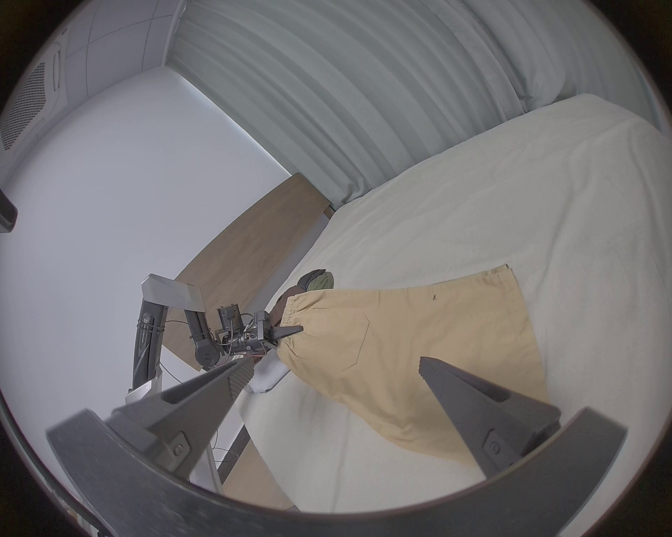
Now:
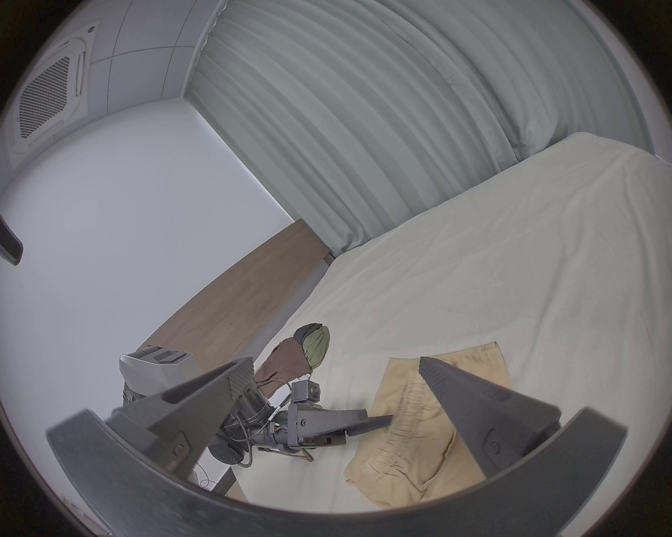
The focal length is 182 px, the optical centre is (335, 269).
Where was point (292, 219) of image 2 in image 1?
[289, 173]
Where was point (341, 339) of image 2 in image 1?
[345, 280]
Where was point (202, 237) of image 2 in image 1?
[199, 198]
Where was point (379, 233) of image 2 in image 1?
[380, 182]
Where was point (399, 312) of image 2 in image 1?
[404, 248]
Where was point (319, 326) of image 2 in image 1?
[323, 272]
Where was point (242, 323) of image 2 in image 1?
[245, 279]
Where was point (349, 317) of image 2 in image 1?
[353, 260]
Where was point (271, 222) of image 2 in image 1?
[267, 178]
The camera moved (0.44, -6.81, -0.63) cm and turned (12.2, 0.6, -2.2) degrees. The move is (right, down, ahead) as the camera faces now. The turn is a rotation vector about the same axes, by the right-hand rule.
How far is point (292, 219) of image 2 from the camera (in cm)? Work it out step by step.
Match in image 1: (289, 173)
Lens distortion: too large to triangulate
Estimated depth ≈ 155.2 cm
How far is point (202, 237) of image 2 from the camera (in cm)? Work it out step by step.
Match in image 1: (199, 198)
Lens distortion: too large to triangulate
Estimated depth ≈ 103.1 cm
